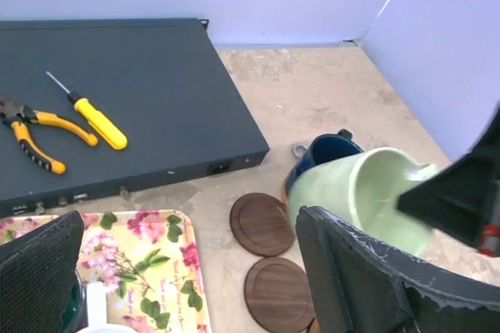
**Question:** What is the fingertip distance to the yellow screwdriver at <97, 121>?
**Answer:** 334 millimetres

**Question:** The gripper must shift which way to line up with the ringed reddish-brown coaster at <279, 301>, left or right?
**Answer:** right

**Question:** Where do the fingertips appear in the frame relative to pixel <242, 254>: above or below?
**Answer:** above

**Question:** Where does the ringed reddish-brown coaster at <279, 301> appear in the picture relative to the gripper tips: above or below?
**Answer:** below

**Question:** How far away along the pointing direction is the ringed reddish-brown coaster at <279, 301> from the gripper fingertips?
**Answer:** 83 millimetres

